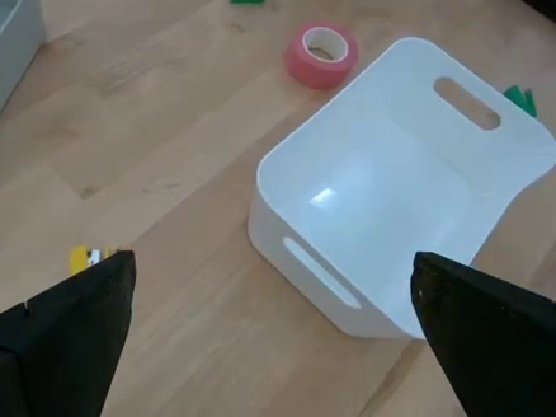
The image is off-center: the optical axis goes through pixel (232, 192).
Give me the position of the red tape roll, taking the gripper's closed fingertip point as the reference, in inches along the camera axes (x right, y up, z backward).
[3.0, 6.0, -10.7]

